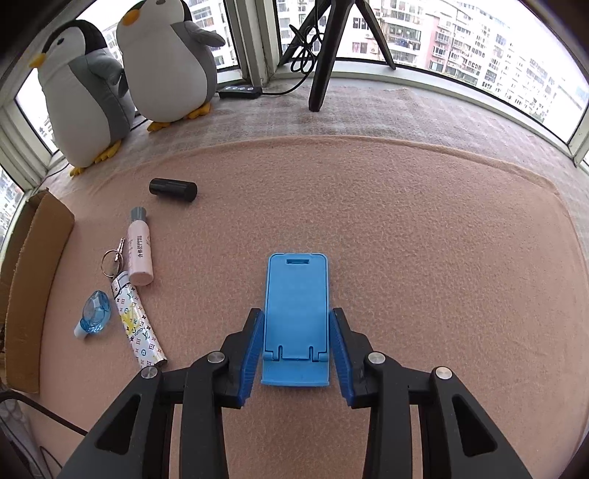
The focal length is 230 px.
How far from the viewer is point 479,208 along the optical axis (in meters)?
0.15

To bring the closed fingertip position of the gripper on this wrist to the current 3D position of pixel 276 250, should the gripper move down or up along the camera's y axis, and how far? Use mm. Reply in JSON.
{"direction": "up", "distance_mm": 40}

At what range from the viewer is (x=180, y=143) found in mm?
223

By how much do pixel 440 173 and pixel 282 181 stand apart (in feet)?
0.49

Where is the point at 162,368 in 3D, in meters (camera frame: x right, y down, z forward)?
(-0.090, 0.076, 0.120)

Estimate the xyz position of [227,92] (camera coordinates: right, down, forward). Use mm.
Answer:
(-100, -238, 257)

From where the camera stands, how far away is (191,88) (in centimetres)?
20.7

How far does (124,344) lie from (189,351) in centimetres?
6.3

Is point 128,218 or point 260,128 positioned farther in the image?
point 260,128

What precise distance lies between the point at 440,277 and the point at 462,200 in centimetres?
8.5

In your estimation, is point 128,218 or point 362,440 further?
point 128,218

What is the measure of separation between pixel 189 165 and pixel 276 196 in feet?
0.35

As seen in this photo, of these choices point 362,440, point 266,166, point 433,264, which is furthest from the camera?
point 266,166

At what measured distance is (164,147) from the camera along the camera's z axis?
0.23 meters

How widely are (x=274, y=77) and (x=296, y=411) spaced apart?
1.308 feet

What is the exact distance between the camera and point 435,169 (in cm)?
17.6

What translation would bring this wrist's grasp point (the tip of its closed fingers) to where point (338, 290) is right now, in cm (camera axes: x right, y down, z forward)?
(2.5, -1.5, 0.7)

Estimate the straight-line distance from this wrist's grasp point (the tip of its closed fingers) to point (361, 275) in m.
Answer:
0.05

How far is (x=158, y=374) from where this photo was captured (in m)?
0.06

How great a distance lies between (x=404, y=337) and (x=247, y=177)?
168 millimetres

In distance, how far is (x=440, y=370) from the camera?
64mm

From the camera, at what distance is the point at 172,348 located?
12.7 cm

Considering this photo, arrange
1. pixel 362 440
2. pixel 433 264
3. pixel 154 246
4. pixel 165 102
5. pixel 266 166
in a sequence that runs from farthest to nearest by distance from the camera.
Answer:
pixel 165 102 > pixel 266 166 > pixel 154 246 > pixel 433 264 > pixel 362 440

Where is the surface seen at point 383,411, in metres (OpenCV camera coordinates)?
(0.025, 0.045, 0.051)

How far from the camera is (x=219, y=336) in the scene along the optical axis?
130mm

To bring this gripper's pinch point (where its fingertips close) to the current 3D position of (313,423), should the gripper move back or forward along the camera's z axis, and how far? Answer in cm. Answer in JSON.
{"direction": "back", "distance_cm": 2.5}

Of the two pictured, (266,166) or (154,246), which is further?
(266,166)
